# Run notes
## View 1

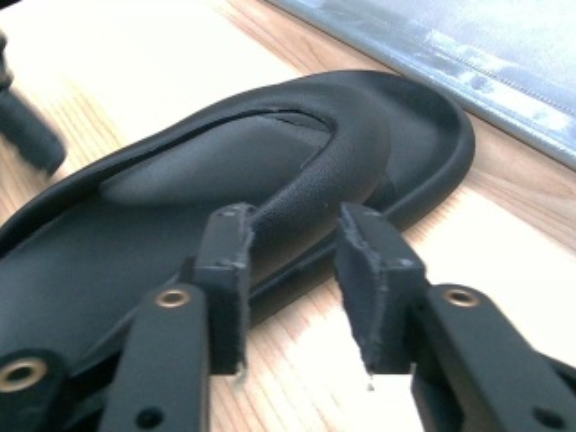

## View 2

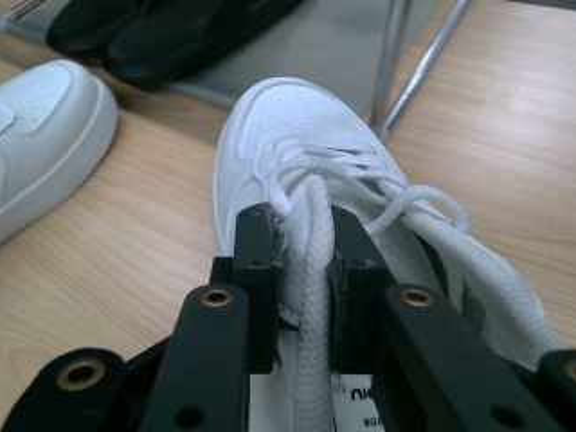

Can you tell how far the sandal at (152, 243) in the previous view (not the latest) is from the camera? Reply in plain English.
Close to 158 millimeters.

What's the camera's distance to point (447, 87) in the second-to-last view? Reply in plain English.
That's 220 millimeters.

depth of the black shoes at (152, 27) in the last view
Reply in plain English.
It's about 347 millimeters away.

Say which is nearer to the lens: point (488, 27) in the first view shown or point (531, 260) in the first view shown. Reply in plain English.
Point (531, 260) in the first view shown is closest.

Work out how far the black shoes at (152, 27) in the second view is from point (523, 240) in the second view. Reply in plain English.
Estimated: 340 millimeters.

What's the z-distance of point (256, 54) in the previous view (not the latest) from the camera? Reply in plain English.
Looks like 270 millimeters.

